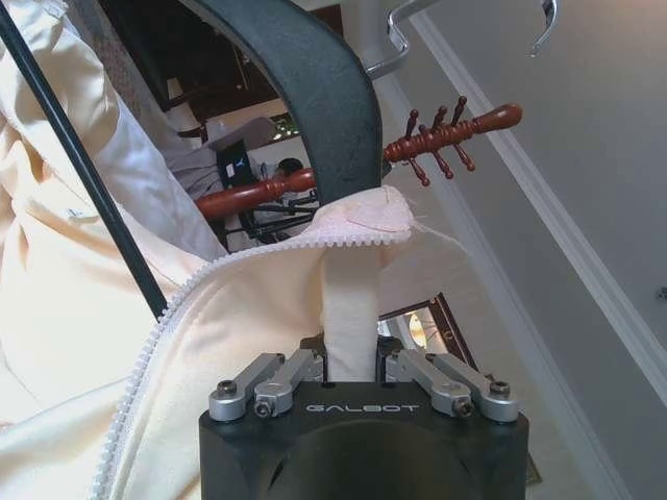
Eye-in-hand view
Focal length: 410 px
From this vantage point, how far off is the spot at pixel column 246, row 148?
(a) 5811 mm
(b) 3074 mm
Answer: b
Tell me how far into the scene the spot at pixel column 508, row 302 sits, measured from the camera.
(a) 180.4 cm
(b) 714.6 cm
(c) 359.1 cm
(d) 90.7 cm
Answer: c
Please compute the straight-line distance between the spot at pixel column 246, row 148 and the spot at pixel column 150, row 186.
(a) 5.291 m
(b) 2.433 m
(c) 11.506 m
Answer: b
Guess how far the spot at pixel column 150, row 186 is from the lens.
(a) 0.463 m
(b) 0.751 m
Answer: b
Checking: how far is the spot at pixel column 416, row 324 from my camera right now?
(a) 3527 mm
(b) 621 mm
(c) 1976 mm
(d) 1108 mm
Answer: a
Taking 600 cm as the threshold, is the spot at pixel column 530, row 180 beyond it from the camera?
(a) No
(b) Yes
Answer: a
